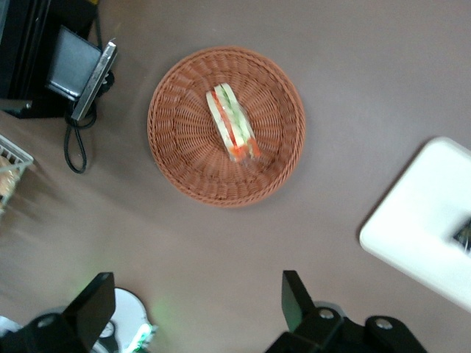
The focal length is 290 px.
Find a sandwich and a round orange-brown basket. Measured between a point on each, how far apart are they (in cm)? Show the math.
Sandwich: pixel (232, 132), depth ≈ 47.1 cm
Round orange-brown basket: pixel (190, 161), depth ≈ 59.3 cm
Offset across the image ≈ 9.7 cm
Depth offset = 59.3 − 47.1 = 12.2 cm
Straight-line distance = √(offset across the image² + depth offset²) = √(9.7² + 12.2²) = 15.6 cm
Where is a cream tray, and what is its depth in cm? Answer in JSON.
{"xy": [419, 228], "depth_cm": 59.6}
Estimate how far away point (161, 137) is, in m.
0.558
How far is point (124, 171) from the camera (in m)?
0.627
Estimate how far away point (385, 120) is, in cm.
55.4
